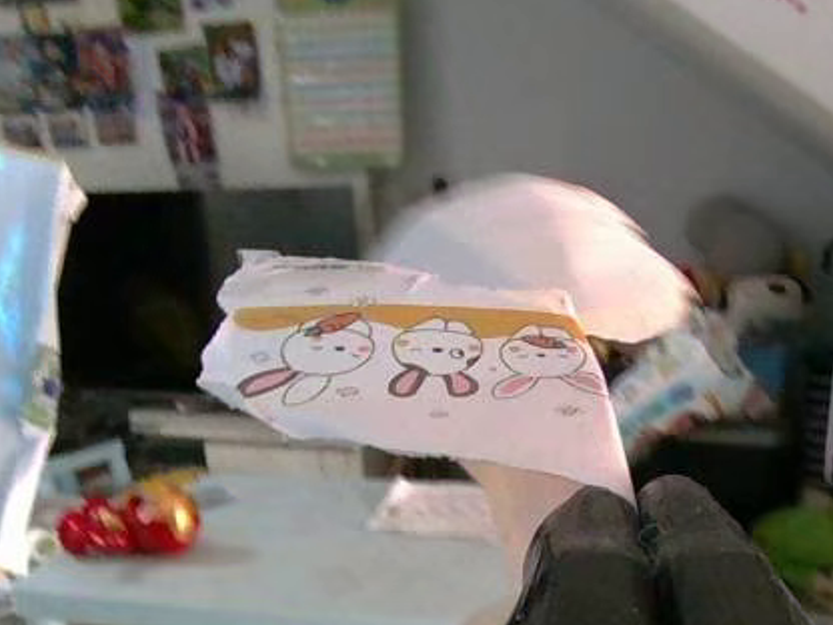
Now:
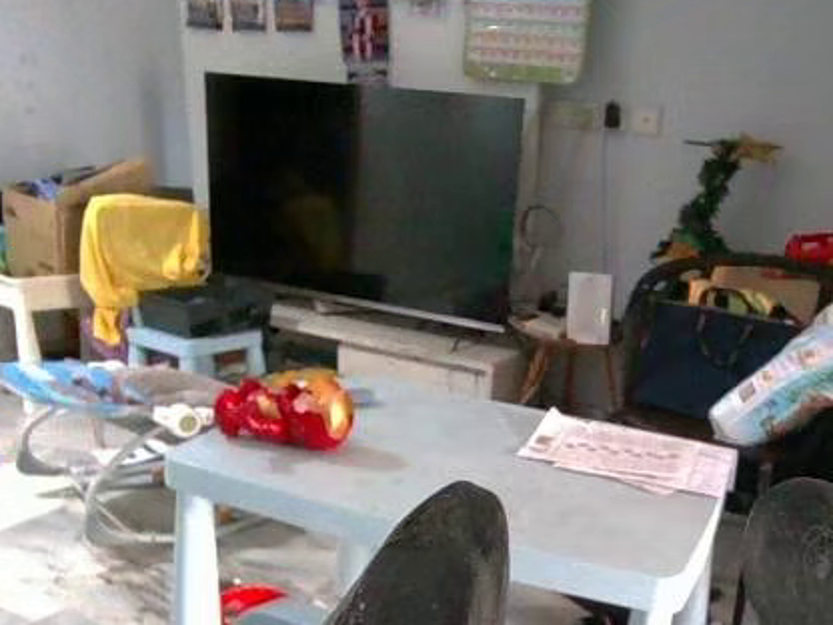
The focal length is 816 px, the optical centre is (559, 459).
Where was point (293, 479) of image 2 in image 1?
[145, 588]
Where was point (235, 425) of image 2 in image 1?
[81, 544]
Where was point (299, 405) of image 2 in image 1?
[143, 515]
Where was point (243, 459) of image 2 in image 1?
[92, 576]
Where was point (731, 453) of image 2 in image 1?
hidden
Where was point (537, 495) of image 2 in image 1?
[384, 564]
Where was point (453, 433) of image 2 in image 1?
[305, 517]
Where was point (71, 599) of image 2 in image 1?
out of view
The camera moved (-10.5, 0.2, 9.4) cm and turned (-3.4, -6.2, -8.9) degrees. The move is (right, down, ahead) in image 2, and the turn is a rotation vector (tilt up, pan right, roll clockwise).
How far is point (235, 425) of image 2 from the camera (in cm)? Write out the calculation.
Same point in image 1: (81, 544)
Lens distortion: small
With the camera's turn undone = (81, 544) rotated by (3.4, 6.2, 8.9) degrees = (190, 428)
Disparity in x = 190 - 235 = -45 px
Pixels from centre = 190 - 559 = -369 px
Depth = (focal length * move right - pixels from centre * move ahead) / disparity = (816 * (-10.5) - (-369) * 9.4) / (-45) = (-8568 - (-3468.6)) / (-45) = -5099.4 / (-45) = 113.3 cm
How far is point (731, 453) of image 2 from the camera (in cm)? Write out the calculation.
Same point in image 1: hidden, so can't triangulate
Depth by eye ~ 127.3 cm
